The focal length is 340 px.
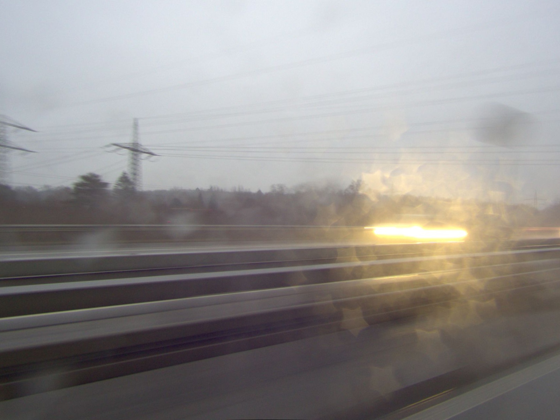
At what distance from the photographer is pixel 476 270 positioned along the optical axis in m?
7.42

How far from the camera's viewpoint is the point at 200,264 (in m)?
4.09

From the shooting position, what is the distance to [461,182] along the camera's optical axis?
19.9ft

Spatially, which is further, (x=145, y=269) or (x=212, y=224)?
(x=212, y=224)

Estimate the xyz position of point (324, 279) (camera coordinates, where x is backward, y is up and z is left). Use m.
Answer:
(-3.48, -0.67, -0.44)

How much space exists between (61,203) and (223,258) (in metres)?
17.6

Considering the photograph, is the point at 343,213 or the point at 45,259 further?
the point at 343,213

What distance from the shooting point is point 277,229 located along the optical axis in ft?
76.4

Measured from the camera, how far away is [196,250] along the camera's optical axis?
4024mm

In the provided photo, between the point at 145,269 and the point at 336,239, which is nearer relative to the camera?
the point at 145,269

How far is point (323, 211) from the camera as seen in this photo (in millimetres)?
30153

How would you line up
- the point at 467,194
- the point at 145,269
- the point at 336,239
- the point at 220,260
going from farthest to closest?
the point at 467,194
the point at 336,239
the point at 220,260
the point at 145,269

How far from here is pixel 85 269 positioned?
3437 millimetres

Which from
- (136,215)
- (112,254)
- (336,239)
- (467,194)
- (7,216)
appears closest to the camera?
(112,254)

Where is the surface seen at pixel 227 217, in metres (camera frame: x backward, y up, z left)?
(-21.66, -0.47, 3.31)

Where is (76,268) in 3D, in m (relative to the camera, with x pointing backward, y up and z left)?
(-3.36, -0.56, 2.02)

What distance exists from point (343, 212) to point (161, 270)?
2376 cm

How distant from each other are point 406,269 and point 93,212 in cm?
1814

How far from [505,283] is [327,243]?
8.48ft

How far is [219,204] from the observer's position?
21.8 meters

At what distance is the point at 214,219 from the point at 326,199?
12285 mm

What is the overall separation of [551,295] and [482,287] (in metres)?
2.72

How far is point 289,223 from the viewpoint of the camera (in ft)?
68.0
